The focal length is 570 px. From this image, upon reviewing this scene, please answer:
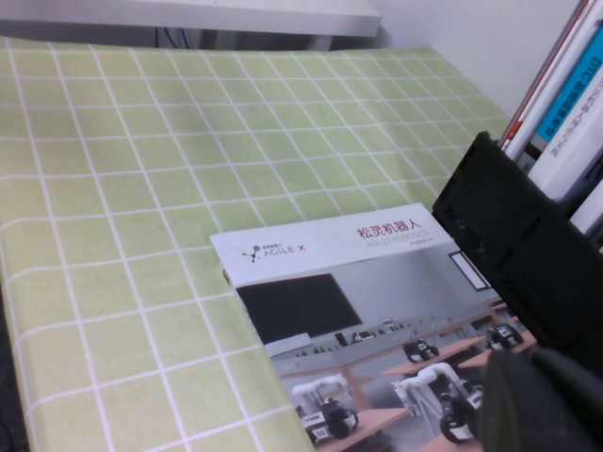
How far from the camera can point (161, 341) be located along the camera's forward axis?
38.1 cm

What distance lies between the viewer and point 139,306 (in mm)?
397

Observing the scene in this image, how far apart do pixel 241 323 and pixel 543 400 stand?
1.074 feet

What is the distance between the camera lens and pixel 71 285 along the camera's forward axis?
395 mm

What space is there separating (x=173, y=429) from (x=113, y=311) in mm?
94

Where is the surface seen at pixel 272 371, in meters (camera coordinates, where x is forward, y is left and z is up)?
(0.380, 0.014, -0.093)

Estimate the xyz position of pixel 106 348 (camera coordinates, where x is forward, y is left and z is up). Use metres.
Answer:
(0.368, 0.120, -0.075)

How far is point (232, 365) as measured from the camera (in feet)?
1.25

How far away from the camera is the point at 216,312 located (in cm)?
40.8

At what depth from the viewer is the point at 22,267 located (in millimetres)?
397

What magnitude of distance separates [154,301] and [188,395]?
76 mm

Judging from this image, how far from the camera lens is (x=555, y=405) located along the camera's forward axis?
0.291 ft

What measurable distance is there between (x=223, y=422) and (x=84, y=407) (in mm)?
83

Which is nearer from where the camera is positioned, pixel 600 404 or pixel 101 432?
pixel 600 404

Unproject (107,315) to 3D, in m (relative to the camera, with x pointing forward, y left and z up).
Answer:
(0.385, 0.125, -0.056)

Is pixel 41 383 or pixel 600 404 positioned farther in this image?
pixel 41 383

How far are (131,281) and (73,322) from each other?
5.1 cm

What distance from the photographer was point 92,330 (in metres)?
0.38

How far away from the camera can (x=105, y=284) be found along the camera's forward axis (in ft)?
1.32

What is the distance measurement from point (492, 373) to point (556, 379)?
0.044 ft
